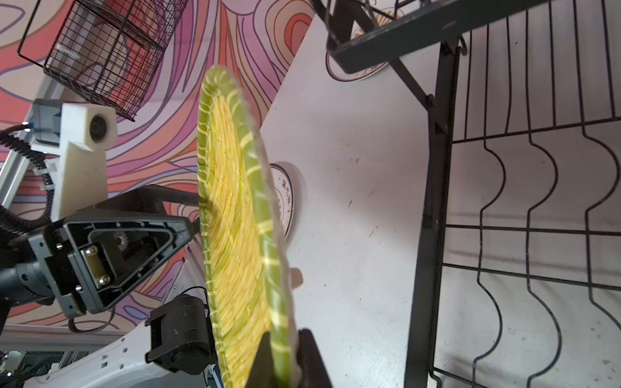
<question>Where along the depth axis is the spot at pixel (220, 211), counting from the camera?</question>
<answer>7.5 in</answer>
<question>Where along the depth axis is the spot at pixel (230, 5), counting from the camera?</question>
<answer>23.4 in</answer>
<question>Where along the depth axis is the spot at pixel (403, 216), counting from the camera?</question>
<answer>14.5 in</answer>
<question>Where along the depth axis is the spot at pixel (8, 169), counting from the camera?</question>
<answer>16.9 in</answer>
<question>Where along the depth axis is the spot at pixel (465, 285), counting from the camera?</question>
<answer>11.7 in</answer>
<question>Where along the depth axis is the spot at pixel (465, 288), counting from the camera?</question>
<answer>11.7 in</answer>
